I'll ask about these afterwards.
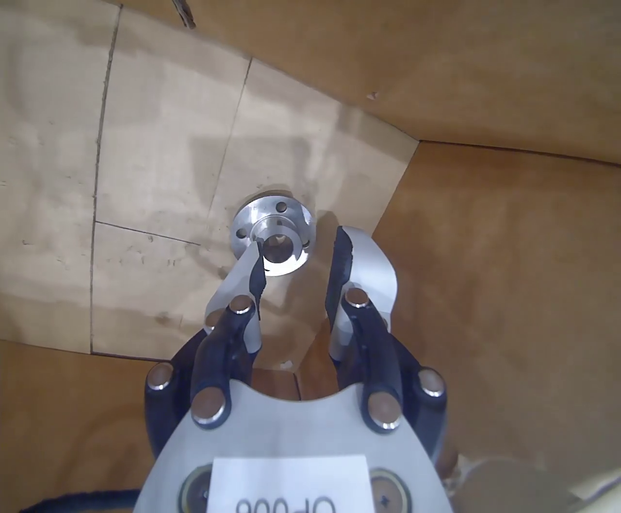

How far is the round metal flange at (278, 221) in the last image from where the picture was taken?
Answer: The scene depth at the round metal flange at (278, 221) in the last image is 146 mm.
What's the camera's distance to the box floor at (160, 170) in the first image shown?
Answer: The range from the camera to the box floor at (160, 170) in the first image shown is 127 mm.
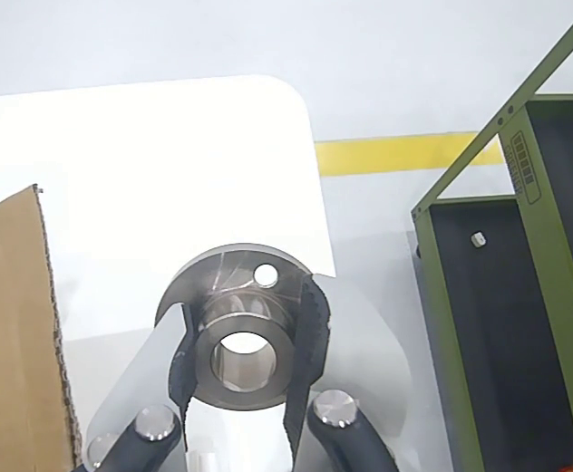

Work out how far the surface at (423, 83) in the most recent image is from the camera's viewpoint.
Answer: By my estimate, the surface at (423, 83) in the most recent image is 1313 mm from the camera.
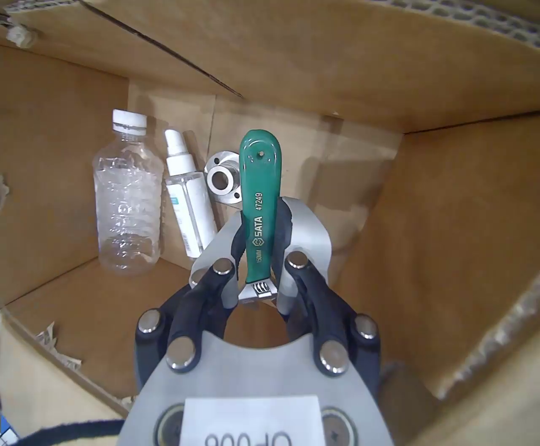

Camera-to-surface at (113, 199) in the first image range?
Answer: The picture puts the surface at (113, 199) in the first image at a depth of 128 mm.
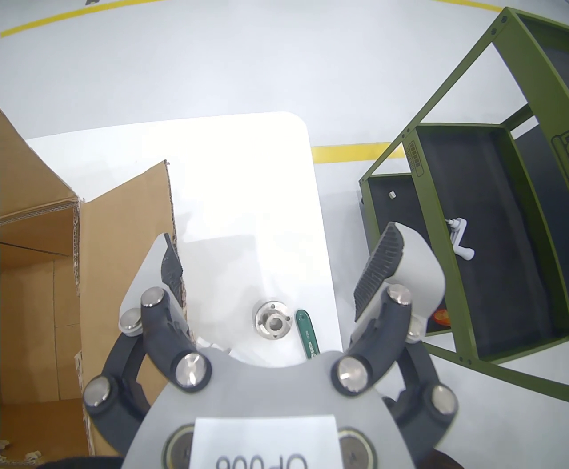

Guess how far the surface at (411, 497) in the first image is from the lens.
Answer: The picture puts the surface at (411, 497) in the first image at a depth of 49 mm.
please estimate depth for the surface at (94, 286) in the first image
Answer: The surface at (94, 286) in the first image sits 148 mm from the camera.
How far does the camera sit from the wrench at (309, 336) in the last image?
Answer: Looking through the camera, the wrench at (309, 336) in the last image is about 311 mm away.
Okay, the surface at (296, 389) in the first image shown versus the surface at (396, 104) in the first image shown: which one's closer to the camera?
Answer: When the surface at (296, 389) in the first image shown and the surface at (396, 104) in the first image shown are compared by distance to the camera, the closer is the surface at (396, 104) in the first image shown.
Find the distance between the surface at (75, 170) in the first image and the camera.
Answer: The camera sees the surface at (75, 170) in the first image at a depth of 117 mm.
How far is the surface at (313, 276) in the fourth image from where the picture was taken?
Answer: The estimated depth of the surface at (313, 276) in the fourth image from the camera is 345 mm.
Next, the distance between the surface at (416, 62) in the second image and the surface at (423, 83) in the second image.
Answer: As the crow flies, the surface at (416, 62) in the second image to the surface at (423, 83) in the second image is 74 mm.
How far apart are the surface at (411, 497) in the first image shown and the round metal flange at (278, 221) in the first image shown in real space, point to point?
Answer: Straight-line distance, the surface at (411, 497) in the first image shown to the round metal flange at (278, 221) in the first image shown: 128 mm.
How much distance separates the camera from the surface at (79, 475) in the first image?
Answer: Measured from the camera, the surface at (79, 475) in the first image is 118 mm away.
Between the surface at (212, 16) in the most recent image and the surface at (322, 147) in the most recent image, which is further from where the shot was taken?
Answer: When the surface at (322, 147) in the most recent image and the surface at (212, 16) in the most recent image are compared by camera distance, the farther is the surface at (212, 16) in the most recent image.
